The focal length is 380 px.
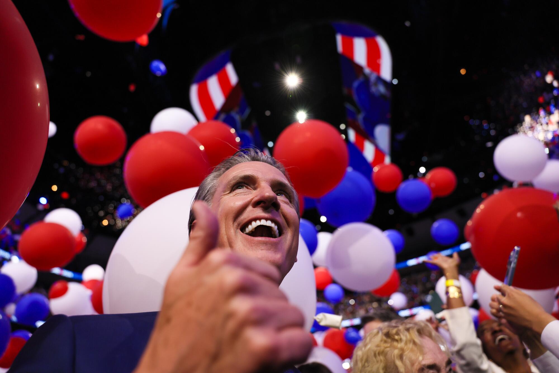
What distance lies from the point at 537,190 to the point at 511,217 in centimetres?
32

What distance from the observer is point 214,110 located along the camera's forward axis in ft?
20.0

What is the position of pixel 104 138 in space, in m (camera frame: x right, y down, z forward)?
(-1.47, -0.40, 3.19)

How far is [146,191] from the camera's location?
7.18 ft

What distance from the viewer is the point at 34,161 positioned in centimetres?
93

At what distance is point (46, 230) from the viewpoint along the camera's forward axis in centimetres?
313

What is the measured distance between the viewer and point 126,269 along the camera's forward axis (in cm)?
147

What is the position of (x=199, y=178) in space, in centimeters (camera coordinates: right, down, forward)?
(-46, -5, 221)

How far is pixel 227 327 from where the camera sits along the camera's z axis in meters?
0.38

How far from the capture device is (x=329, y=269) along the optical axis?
12.1 feet

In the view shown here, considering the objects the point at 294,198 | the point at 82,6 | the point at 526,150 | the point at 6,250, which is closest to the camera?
the point at 294,198

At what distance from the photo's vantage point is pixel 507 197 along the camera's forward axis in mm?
2500

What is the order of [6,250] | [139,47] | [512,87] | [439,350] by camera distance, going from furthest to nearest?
[6,250]
[512,87]
[139,47]
[439,350]

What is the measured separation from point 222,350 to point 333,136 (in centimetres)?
258

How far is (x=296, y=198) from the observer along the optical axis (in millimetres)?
1248

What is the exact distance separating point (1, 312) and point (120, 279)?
279 cm

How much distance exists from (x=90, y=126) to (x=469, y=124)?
25.9ft

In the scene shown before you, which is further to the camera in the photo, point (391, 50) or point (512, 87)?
point (512, 87)

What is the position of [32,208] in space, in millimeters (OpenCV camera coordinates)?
(-6136, 534, 9453)

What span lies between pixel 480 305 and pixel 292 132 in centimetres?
280

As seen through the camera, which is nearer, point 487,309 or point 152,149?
point 152,149

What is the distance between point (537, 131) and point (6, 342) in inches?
314

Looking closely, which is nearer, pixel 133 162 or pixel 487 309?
pixel 133 162
